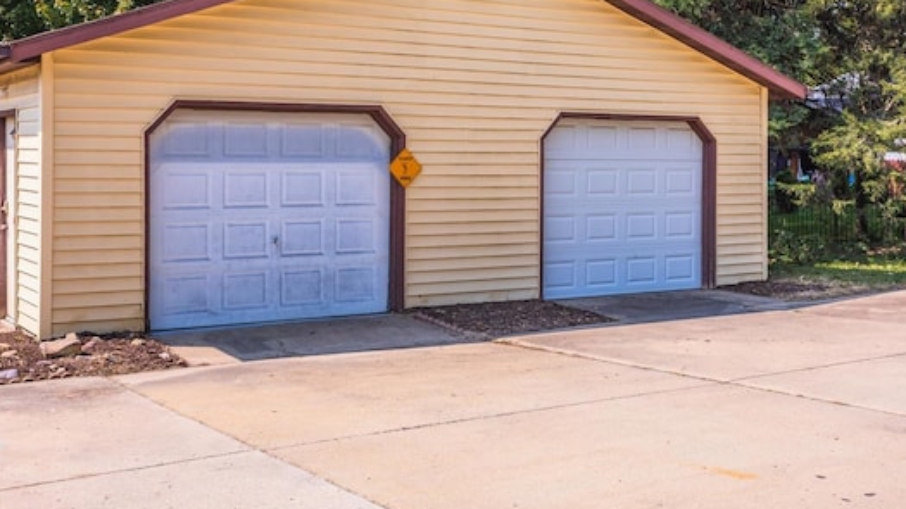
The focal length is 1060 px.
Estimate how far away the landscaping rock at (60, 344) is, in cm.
933.6
